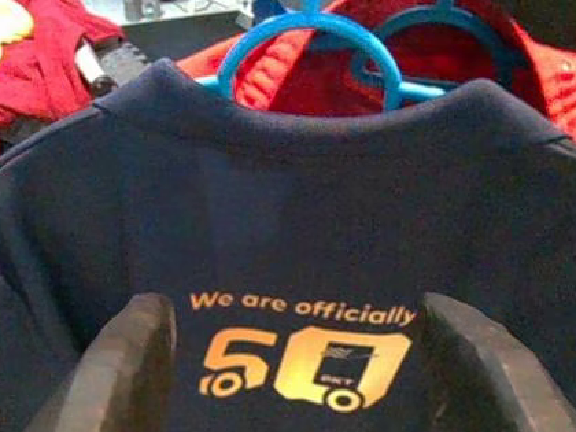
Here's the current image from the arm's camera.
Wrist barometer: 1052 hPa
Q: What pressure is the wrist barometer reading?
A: The wrist barometer reads 1052 hPa.
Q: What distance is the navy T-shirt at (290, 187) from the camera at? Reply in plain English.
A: From the lens, the navy T-shirt at (290, 187) is about 24.5 cm away.
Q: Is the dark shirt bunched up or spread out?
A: Spread out
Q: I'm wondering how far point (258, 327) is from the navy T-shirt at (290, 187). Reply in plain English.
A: The direct distance between the navy T-shirt at (290, 187) and point (258, 327) works out to 8.3 cm.
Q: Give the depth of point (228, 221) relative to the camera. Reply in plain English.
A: The photo places point (228, 221) at a depth of 25.5 cm.
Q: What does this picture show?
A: A dark collared shirt with gold printing lies between two gripper fingers, with blue hangers and red clothing behind it.
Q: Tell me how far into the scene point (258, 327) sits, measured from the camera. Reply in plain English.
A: From the lens, point (258, 327) is about 28.6 cm away.
